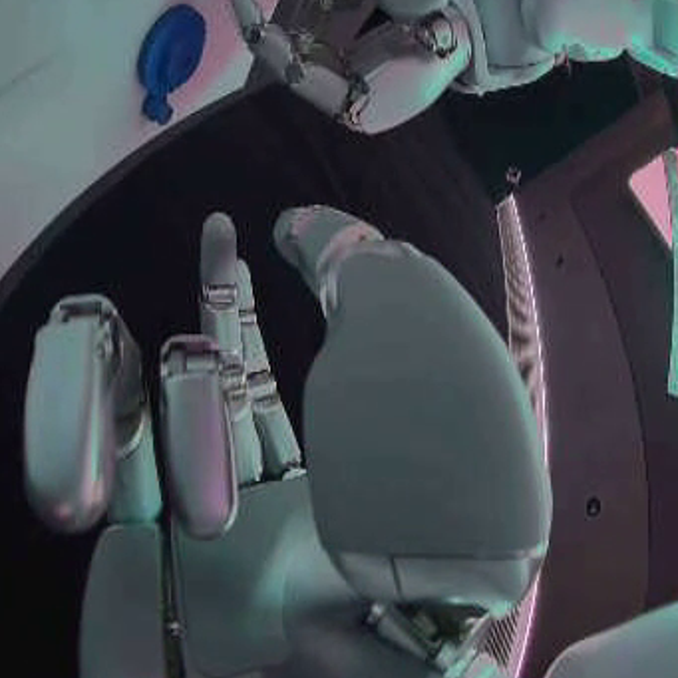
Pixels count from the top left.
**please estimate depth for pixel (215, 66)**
Somewhere near 7.3 in.

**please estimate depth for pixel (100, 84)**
Somewhere near 3.6 in.

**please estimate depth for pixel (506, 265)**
Somewhere near 89.4 in.

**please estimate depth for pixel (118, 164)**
Somewhere near 6.1 in.

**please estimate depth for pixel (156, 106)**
Somewhere near 5.6 in.

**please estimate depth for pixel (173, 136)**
Somewhere near 8.2 in.

